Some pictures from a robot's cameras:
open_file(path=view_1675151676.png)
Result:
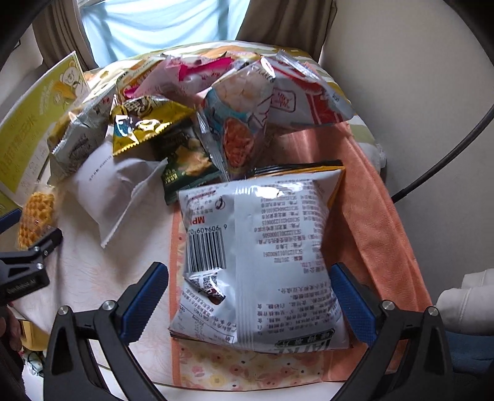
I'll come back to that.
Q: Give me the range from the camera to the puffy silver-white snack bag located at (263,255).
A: About 82 mm from the camera.
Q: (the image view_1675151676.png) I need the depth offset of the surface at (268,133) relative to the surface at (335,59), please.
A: Roughly -626 mm.
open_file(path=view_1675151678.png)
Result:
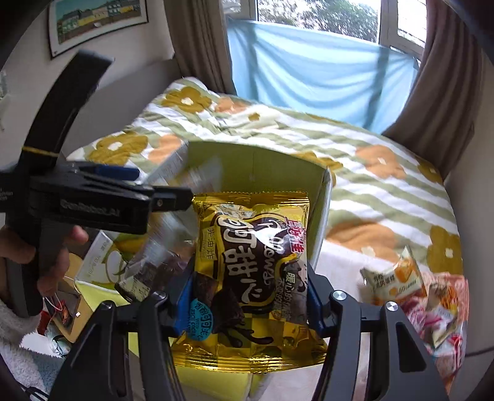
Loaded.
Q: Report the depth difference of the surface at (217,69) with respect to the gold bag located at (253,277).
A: It's 1042 mm deeper.
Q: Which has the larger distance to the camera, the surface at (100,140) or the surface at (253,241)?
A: The surface at (100,140) lies farther out.
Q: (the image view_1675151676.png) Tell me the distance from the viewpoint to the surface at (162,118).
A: 150 mm, roughly.
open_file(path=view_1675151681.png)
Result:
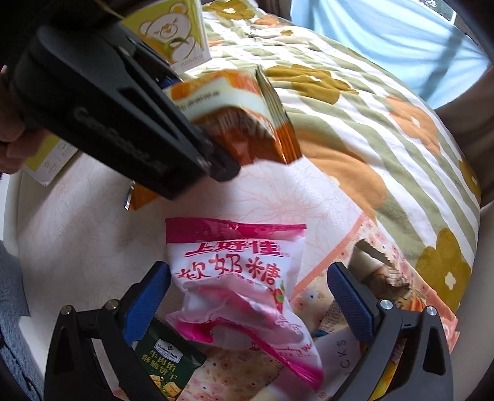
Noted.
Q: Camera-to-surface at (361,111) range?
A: I'd estimate 429 mm.
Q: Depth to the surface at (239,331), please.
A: About 84 mm.
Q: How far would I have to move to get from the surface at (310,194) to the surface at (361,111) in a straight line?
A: I get 489 mm.
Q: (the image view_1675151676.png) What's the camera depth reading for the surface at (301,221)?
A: 84 mm or so.
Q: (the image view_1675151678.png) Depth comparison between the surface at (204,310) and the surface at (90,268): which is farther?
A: I think the surface at (90,268).
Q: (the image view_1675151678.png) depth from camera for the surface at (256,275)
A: It's about 85 mm away.
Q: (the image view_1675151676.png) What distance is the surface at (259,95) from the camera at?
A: 113 mm from the camera.
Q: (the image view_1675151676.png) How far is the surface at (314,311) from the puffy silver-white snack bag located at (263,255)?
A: About 36 mm apart.
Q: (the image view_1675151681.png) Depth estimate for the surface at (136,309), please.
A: The surface at (136,309) sits about 65 mm away.
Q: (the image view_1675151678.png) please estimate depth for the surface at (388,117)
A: The surface at (388,117) sits about 956 mm away.
